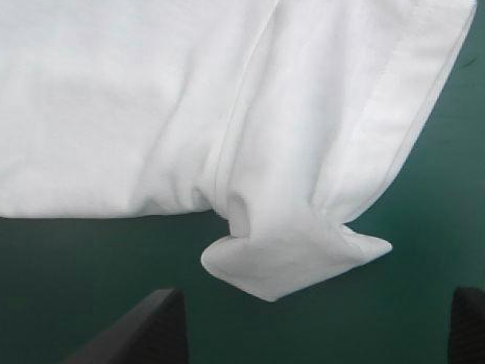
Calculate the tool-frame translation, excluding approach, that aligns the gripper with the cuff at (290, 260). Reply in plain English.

The sideways and vertical offset from the gripper's axis to the cuff at (290, 260) is 0.4in to the left and 1.3in down.

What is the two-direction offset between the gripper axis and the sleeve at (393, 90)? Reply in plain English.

To center the sleeve at (393, 90) on the tool axis, the gripper moves 1.5in to the right and 1.2in up.

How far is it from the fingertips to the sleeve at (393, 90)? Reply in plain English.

Straight-line range from the fingertips to the sleeve at (393, 90): 5.8in.

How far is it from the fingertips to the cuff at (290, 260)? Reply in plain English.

Straight-line range from the fingertips to the cuff at (290, 260): 3.9in.

